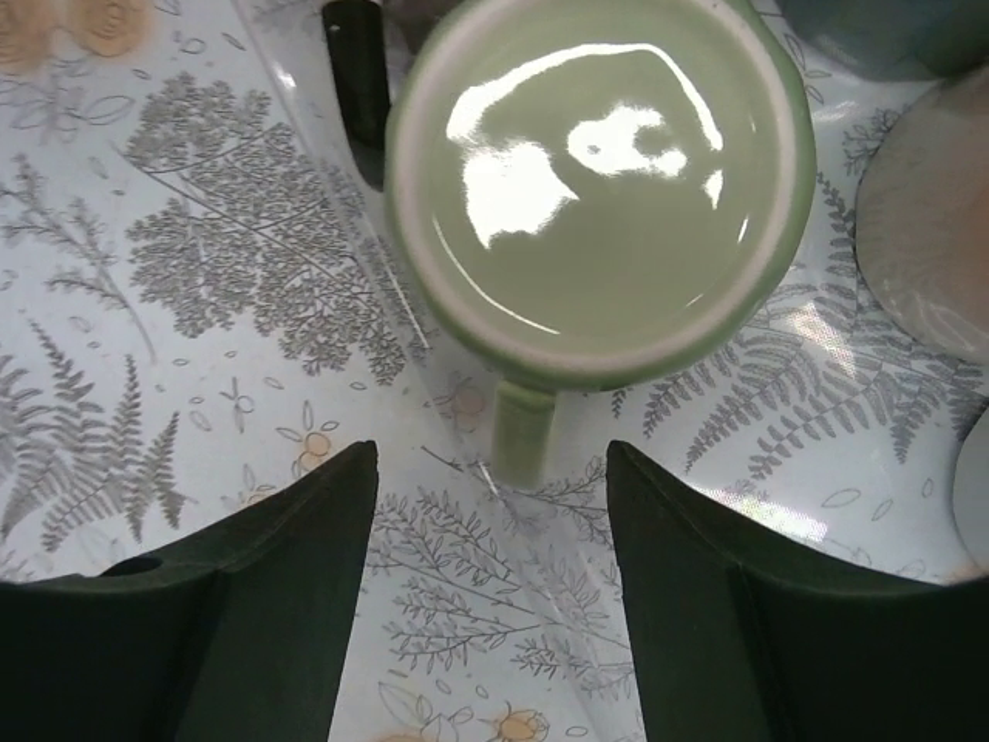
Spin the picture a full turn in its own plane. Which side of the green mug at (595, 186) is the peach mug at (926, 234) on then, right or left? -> right
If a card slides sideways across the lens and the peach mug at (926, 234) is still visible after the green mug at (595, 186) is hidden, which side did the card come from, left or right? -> left
